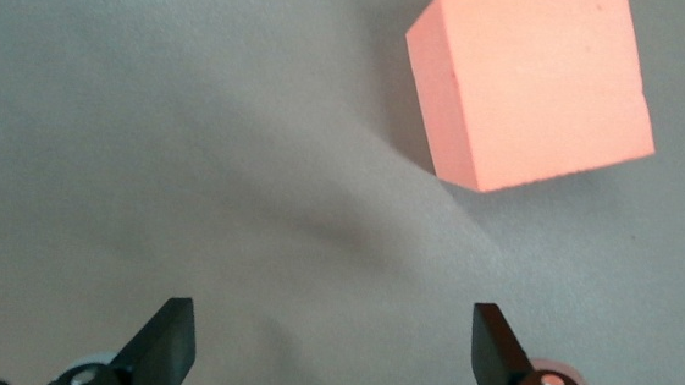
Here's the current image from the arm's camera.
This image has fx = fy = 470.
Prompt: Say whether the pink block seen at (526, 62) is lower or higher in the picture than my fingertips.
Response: In the picture, the pink block seen at (526, 62) appears higher than the fingertips.

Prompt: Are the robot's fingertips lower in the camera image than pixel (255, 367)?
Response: No.

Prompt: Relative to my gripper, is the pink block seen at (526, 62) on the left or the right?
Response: That's right.

